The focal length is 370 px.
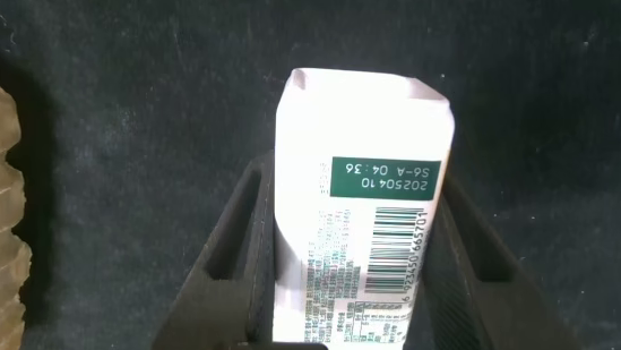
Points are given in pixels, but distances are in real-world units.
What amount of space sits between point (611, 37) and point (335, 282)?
0.10 m

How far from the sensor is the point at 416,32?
0.320 ft

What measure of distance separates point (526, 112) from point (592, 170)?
33 millimetres

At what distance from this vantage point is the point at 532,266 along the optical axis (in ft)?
0.45

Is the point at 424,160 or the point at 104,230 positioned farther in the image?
the point at 104,230

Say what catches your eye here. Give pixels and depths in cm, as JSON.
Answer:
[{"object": "small white barcoded carton", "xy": [362, 219], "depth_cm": 10.0}]

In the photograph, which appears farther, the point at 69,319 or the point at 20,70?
the point at 69,319

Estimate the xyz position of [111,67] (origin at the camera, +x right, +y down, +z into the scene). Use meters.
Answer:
(-0.055, -0.029, 0.102)

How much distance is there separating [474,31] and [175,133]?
0.09 metres

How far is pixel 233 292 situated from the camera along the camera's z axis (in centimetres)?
8.0

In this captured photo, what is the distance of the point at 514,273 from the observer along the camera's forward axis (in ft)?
0.28

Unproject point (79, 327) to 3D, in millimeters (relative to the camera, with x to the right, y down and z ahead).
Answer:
(-94, 62, 149)

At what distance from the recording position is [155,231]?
0.13 metres

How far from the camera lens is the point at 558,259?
13.5cm

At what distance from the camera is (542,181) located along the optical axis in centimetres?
11.9

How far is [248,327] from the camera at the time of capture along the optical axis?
0.07 m

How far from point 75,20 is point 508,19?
11.3 cm
